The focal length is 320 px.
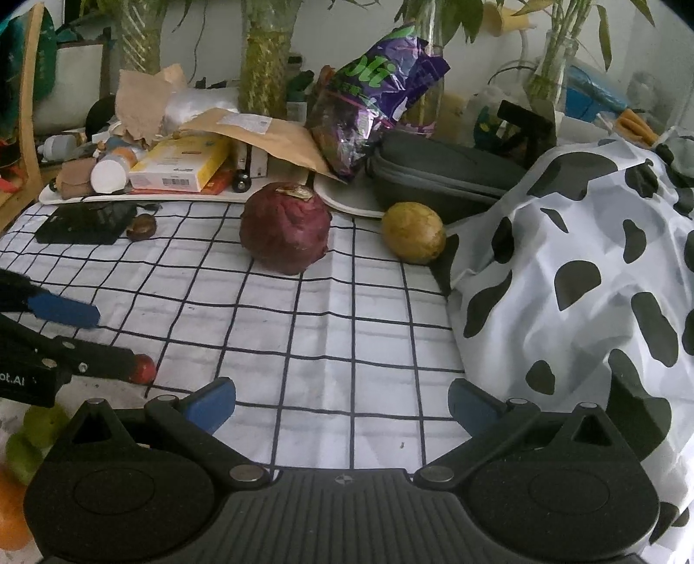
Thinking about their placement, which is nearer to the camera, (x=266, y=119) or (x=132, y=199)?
(x=132, y=199)

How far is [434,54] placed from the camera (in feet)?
0.98

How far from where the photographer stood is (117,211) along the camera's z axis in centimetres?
30.4

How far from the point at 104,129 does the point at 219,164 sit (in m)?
0.52

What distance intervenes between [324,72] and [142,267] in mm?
669

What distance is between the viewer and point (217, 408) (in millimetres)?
107

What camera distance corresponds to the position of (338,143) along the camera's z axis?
34.6cm

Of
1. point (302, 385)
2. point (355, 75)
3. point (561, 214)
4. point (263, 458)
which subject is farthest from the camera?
point (355, 75)

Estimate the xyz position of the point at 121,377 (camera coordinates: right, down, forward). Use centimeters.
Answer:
(-11.8, 4.0, 14.1)

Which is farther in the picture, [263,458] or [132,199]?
[132,199]

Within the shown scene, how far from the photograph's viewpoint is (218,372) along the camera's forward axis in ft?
0.68

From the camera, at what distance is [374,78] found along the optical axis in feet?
1.02

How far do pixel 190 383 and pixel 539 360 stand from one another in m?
0.24

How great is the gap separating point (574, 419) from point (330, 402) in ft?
0.51

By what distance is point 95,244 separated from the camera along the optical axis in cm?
27.8

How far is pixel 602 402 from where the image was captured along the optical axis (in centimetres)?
14.7

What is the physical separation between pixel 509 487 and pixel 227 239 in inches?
12.16

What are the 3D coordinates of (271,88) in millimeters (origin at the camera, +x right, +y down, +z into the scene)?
(-101, -304, 382)

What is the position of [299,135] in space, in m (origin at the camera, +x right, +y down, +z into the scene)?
(-0.054, -0.208, 0.366)

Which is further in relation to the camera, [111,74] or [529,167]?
[111,74]

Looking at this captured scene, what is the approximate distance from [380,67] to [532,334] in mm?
324

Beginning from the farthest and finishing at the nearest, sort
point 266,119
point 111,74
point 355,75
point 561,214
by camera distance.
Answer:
point 111,74
point 266,119
point 355,75
point 561,214

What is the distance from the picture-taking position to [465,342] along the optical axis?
0.765 feet
